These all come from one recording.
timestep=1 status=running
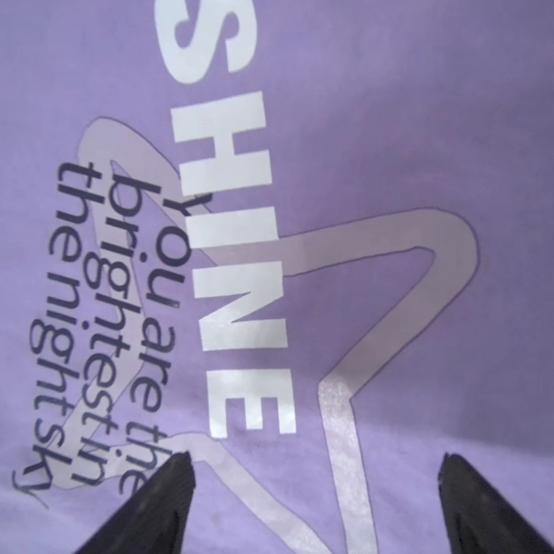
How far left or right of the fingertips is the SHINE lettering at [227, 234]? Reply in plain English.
Measured sideways from the fingers, the position of the SHINE lettering at [227, 234] is 0.028 meters to the left.

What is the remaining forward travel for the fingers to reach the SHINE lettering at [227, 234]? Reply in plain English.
Along where the gripper points, the separation between its tips and the SHINE lettering at [227, 234] is 0.046 meters.

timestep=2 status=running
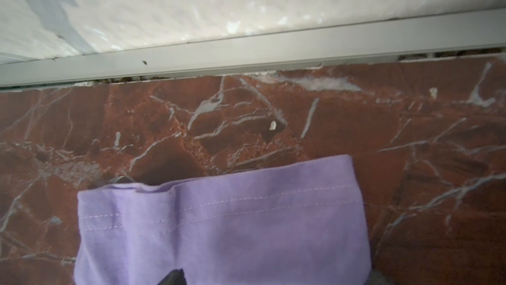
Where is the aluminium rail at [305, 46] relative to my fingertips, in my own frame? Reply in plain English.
Getting the fingertips onto the aluminium rail at [305, 46] requires moving 0.023 meters to the right, 0.086 meters up and 0.093 meters forward.

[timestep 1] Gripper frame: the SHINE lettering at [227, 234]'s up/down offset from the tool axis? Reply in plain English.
In the gripper frame, the SHINE lettering at [227, 234]'s up/down displacement from the approach line is 0.052 meters up.

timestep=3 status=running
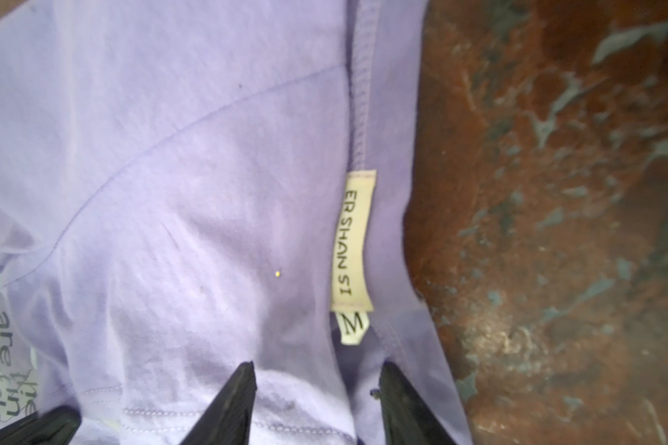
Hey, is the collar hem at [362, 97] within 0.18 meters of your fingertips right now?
yes

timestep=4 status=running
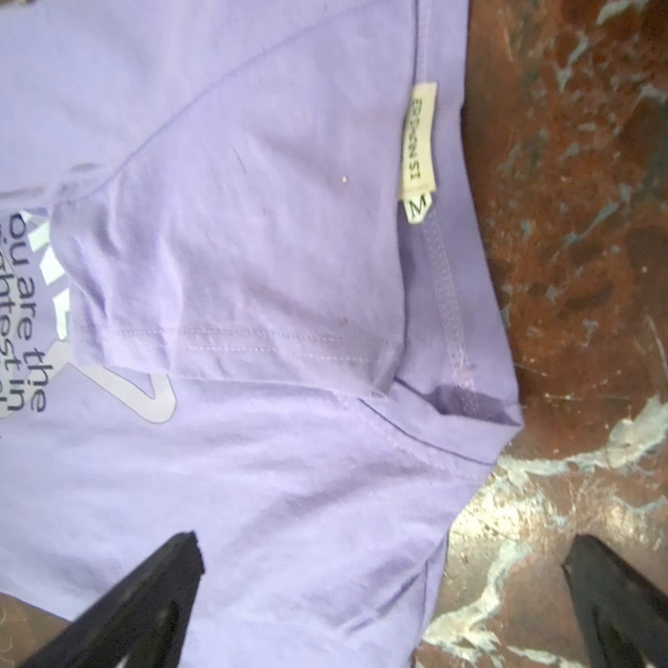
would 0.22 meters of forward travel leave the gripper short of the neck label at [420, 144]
no

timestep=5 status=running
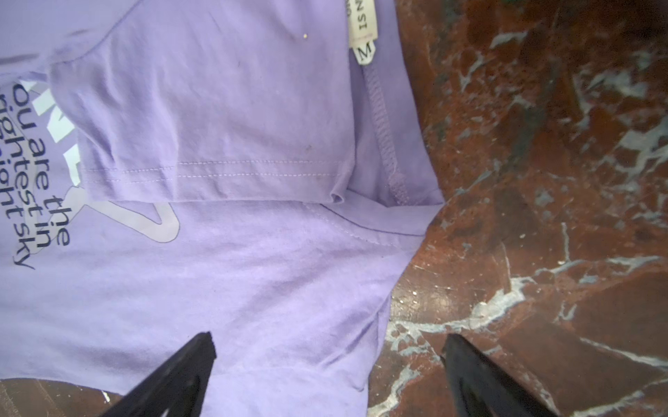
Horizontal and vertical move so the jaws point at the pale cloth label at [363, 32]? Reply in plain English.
In the plane normal to the approach direction, the tool must move to align with the pale cloth label at [363, 32] by 0.020 meters to the right and 0.108 meters up.

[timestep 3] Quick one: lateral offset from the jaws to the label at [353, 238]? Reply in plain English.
Lining my fingers up with the label at [353, 238] takes a sideways move of 0.014 meters to the right.

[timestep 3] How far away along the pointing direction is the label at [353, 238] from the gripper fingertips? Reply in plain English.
The axial distance from the jaws to the label at [353, 238] is 0.012 meters.

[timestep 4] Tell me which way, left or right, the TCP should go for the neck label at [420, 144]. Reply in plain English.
With respect to the fingers, the neck label at [420, 144] is located on the right.

